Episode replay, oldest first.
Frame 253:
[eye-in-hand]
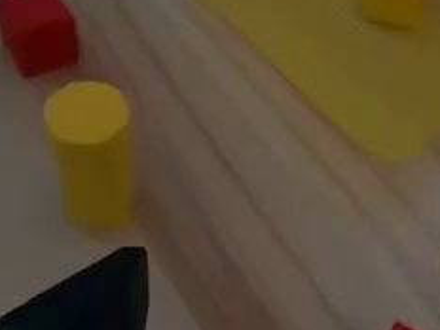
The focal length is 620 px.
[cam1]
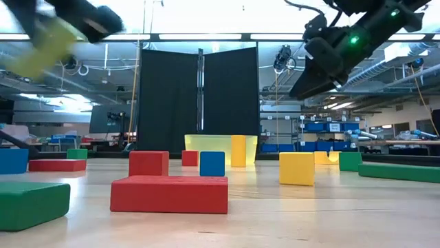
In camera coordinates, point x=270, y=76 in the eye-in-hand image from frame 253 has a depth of 12.7 in.
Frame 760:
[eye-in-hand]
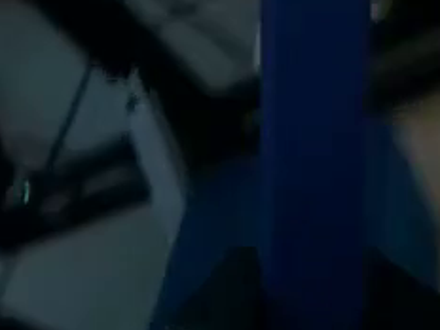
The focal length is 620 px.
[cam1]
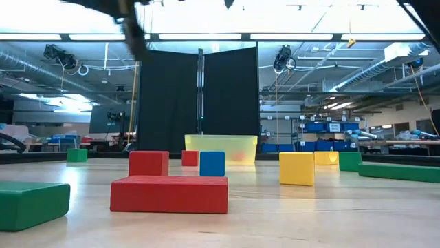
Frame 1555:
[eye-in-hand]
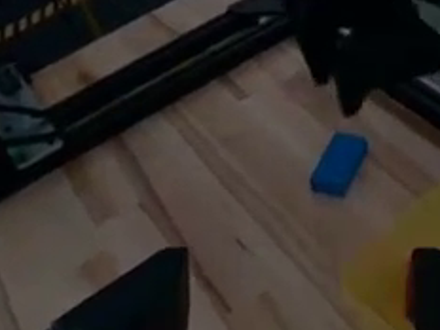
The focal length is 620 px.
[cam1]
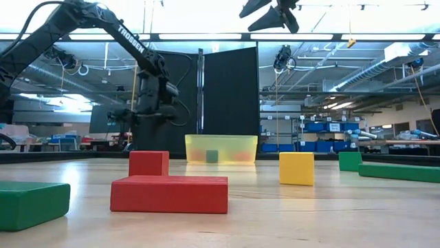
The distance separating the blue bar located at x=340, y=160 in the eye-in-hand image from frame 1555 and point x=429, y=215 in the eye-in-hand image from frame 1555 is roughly 4.7 in.
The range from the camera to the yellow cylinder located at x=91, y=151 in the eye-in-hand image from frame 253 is 8.6 in.
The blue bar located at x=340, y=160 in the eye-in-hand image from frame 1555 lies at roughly 20.6 in from the camera.
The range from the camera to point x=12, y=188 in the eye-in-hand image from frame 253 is 10.8 in.
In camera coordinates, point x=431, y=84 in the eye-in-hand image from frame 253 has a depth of 9.8 in.
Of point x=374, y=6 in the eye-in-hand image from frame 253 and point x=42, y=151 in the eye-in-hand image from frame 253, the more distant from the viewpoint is point x=374, y=6 in the eye-in-hand image from frame 253.
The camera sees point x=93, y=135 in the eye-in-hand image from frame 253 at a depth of 8.6 in.
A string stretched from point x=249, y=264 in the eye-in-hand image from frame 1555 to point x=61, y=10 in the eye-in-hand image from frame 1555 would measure 92.8 in.
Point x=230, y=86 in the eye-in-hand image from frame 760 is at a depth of 16.6 in.
